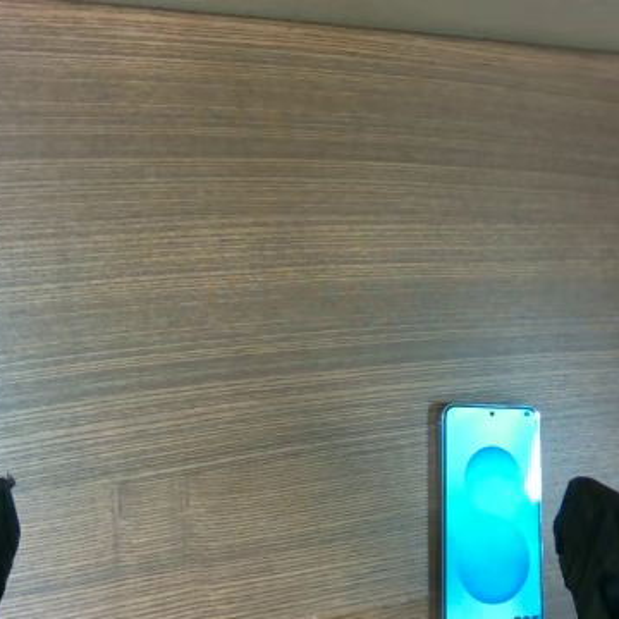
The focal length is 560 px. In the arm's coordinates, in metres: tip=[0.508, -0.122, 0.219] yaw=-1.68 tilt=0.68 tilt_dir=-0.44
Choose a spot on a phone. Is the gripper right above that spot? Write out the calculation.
Phone: at (487, 430)
Spot straight below the gripper: (187, 442)
Gap right in the picture ~ 0.189 m
Gap up in the picture ~ 0.007 m
Picture right, in the arm's axes = (cos(yaw), sin(yaw)) = (cos(-1.68), sin(-1.68)) = (-0.109, -0.994)
Picture up, in the arm's axes = (-sin(yaw), cos(yaw)) = (0.994, -0.109)
Move = gap right * picture right + gap up * picture up = 0.189 * (-0.109, -0.994) + 0.007 * (0.994, -0.109) = (-0.014, -0.189) m
New position = tip + move = (0.508, -0.122) + (-0.014, -0.189) = (0.494, -0.311) m
Distance to move = sqrt((-0.014)**2 + (-0.189)**2) = 0.190 m
Lined up (within 0.02 m)? 0.190 >= 0.02, so no
